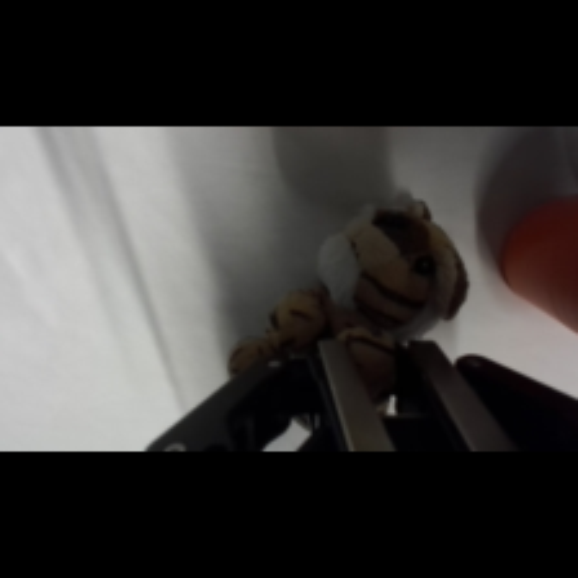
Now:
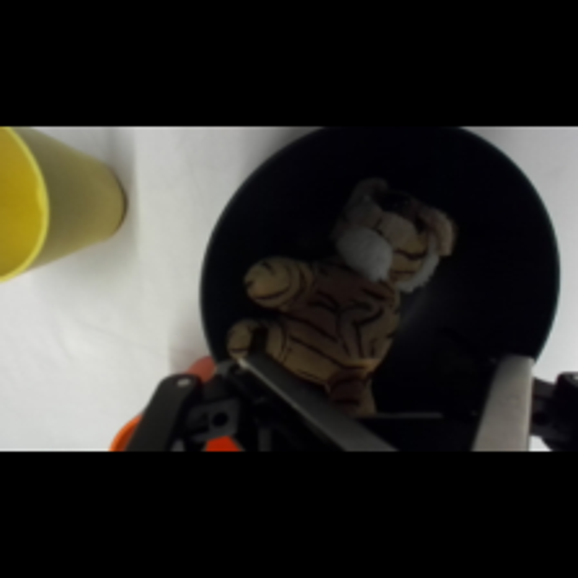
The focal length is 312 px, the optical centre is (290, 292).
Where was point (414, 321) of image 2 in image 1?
out of view
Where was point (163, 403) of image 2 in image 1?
on the gripper
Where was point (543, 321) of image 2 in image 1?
out of view
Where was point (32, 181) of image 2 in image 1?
out of view
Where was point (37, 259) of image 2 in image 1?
out of view
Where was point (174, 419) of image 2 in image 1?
on the gripper
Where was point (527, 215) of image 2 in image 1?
out of view
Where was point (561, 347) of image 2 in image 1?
out of view
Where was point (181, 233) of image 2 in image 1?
out of view
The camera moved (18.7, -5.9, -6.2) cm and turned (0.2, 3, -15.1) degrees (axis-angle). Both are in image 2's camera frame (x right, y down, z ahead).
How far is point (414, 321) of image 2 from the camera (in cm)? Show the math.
Same point in image 1: out of view, so can't triangulate
Estimated depth ≈ 21.5 cm
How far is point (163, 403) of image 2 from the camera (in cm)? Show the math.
Same point in image 1: it moves with the camera, so can't triangulate
Estimated depth ≈ 9.1 cm
